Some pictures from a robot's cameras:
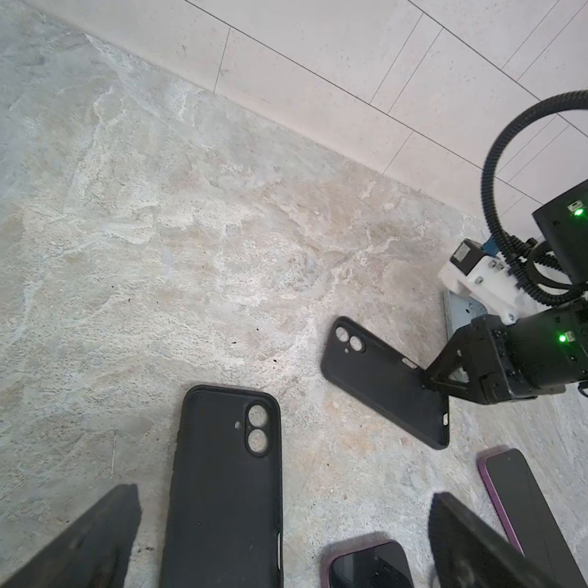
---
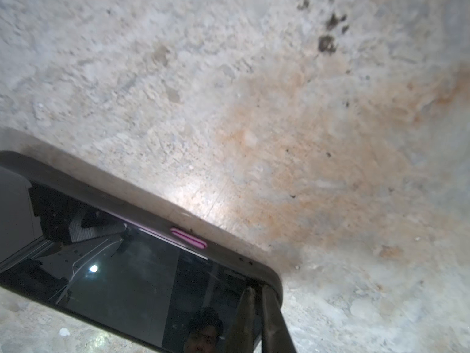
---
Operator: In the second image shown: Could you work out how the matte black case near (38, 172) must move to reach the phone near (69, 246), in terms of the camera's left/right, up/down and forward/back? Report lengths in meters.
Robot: 0.007 meters to the right, 0.033 meters down, 0.008 meters forward
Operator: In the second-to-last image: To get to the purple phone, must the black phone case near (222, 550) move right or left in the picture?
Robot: Right
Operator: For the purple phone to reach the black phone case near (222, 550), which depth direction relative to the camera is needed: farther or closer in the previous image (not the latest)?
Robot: Closer
